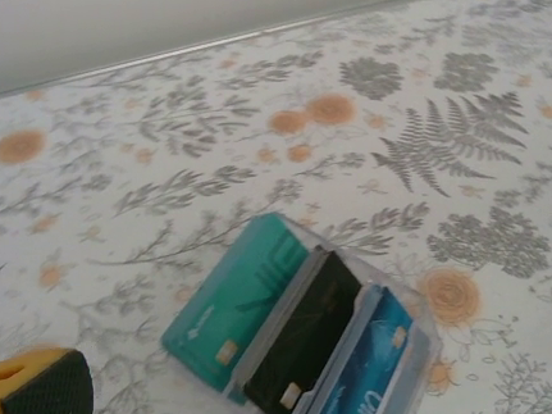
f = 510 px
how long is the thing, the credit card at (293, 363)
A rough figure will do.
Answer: 9 centimetres
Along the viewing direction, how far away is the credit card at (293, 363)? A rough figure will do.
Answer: 25 centimetres
